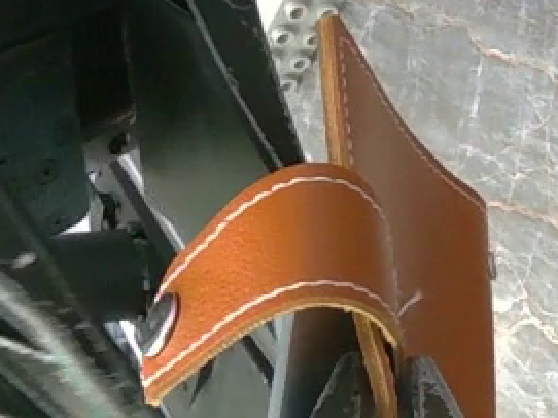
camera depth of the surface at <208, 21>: 173 mm.
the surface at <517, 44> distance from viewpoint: 315 mm.
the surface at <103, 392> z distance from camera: 152 mm.
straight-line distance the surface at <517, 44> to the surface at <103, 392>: 219 mm.
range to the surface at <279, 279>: 109 mm.
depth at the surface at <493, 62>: 327 mm.
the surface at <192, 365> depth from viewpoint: 117 mm.
